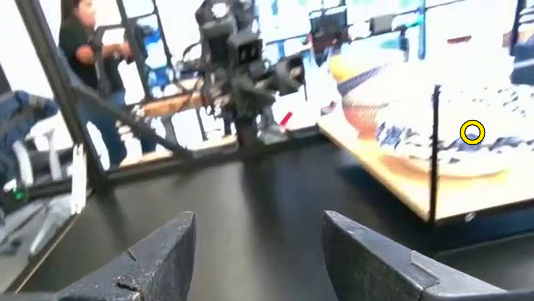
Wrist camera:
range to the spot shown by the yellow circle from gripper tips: 12 in
